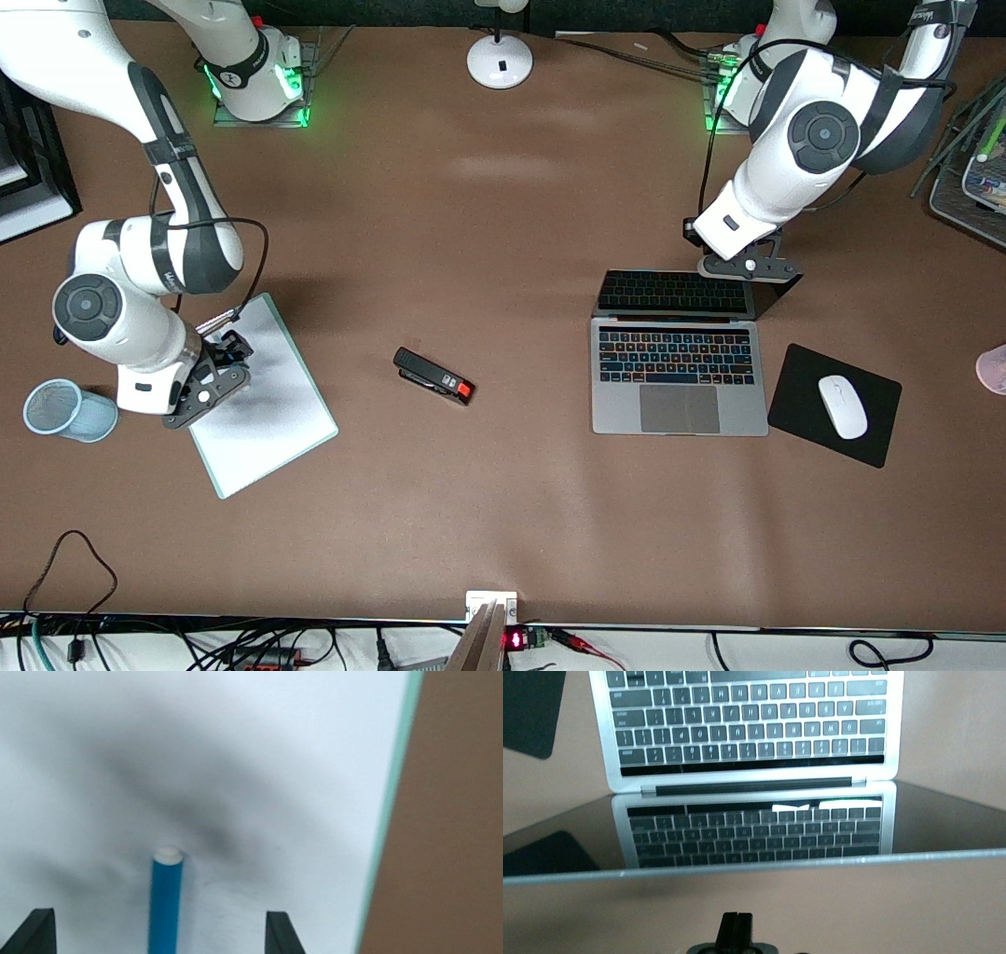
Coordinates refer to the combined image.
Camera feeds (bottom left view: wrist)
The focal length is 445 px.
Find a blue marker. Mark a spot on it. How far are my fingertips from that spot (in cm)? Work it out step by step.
Where the fingertips would meet: at (163, 929), depth ~ 16.4 cm
Blue marker: at (165, 939), depth ~ 23.9 cm
Forward = object depth - fingertip depth = 23.9 - 16.4 = 7.5 cm
Right of the fingertips ~ -0.4 cm
Down from the fingertips ~ 3.3 cm
Straight-line distance = sqrt(forward**2 + right**2 + down**2) = sqrt(7.5**2 + (-0.4)**2 + 3.3**2) = 8.2 cm
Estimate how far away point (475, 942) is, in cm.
25.5
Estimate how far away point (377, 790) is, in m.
0.235
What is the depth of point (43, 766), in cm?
23.0
